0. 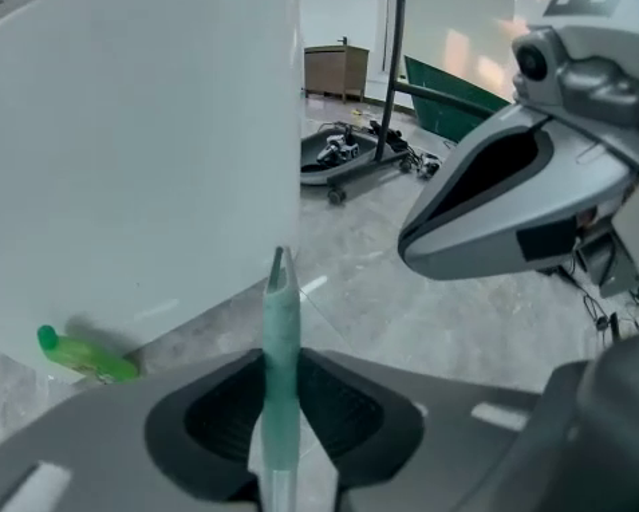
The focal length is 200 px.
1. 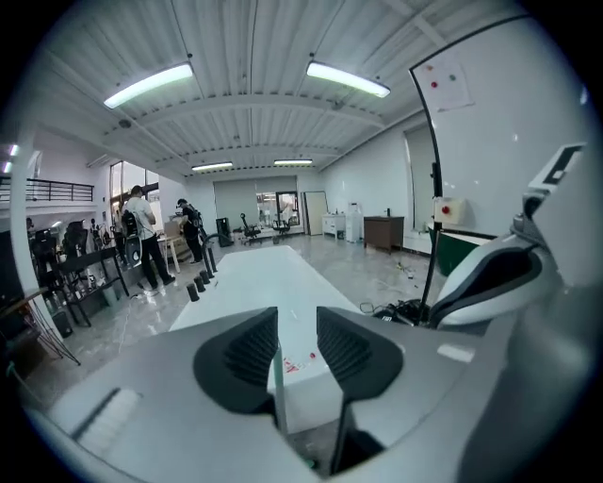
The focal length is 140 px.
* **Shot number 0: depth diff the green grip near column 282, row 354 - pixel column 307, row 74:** -2.303 meters
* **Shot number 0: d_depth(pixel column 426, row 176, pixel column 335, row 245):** 0.367 meters
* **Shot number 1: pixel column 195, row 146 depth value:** 2.548 meters
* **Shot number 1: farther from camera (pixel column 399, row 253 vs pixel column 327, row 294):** Pixel column 399, row 253
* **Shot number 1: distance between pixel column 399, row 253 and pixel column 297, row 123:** 3.447 meters
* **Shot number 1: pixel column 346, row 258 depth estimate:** 2.741 meters
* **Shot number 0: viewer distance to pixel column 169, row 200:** 0.228 meters
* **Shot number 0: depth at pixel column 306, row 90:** 2.637 meters
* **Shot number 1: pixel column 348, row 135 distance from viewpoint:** 2.946 meters
